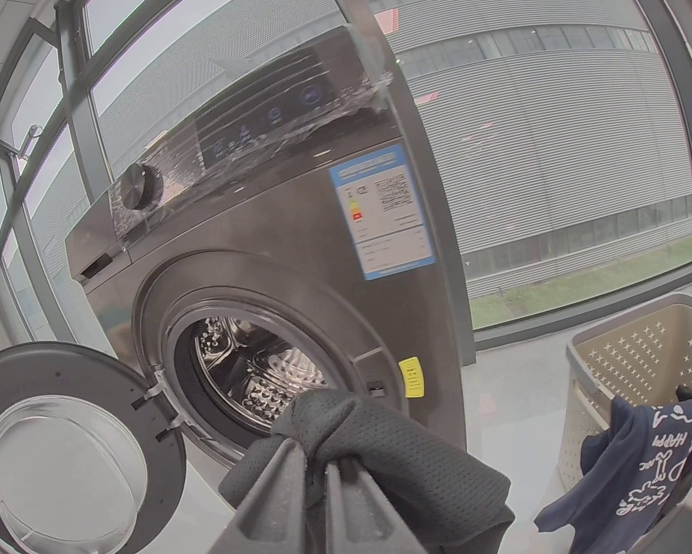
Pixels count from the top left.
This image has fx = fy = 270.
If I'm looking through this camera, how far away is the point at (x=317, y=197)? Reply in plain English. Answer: The camera is separated from the point at (x=317, y=197) by 24.0 centimetres.
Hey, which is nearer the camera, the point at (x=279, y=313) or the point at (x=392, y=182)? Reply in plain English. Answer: Of the point at (x=279, y=313) and the point at (x=392, y=182), the camera is closer to the point at (x=392, y=182).
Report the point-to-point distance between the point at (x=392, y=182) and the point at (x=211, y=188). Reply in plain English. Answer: From the point at (x=392, y=182) to the point at (x=211, y=188) it is 18.1 centimetres.
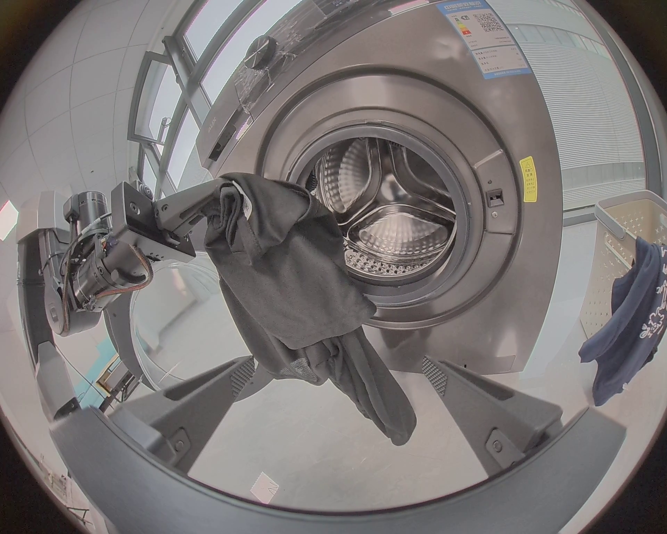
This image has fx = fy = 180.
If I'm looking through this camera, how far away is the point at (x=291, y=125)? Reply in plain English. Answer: The camera is separated from the point at (x=291, y=125) by 22.9 centimetres.
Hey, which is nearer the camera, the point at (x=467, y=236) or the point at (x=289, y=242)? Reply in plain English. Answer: Of the point at (x=467, y=236) and the point at (x=289, y=242), the camera is closer to the point at (x=289, y=242).
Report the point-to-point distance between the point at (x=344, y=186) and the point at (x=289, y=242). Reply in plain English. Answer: From the point at (x=344, y=186) to the point at (x=289, y=242) it is 47.7 centimetres.
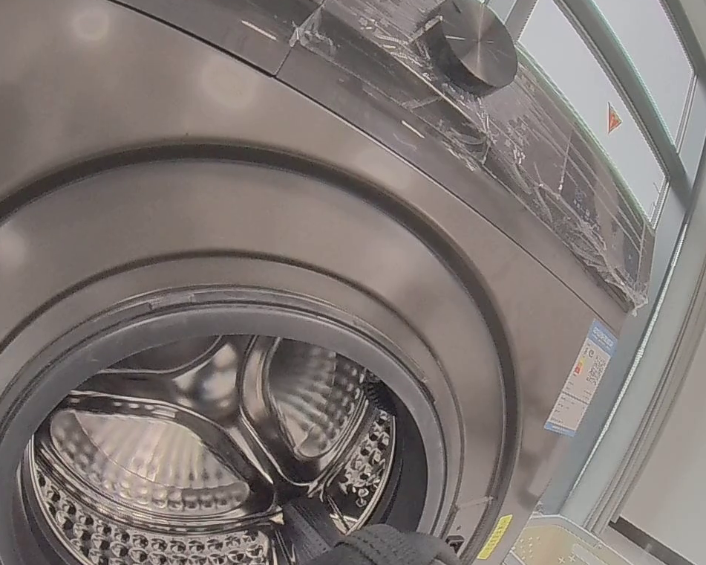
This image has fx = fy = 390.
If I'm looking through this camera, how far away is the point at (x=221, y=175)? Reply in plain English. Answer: The camera is separated from the point at (x=221, y=175) by 18.3 centimetres.
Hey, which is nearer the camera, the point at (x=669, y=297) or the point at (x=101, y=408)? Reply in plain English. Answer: Of the point at (x=669, y=297) and the point at (x=101, y=408), the camera is closer to the point at (x=101, y=408).
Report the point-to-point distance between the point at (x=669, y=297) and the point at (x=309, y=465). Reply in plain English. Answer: From the point at (x=669, y=297) to the point at (x=309, y=465) it is 213.3 centimetres.
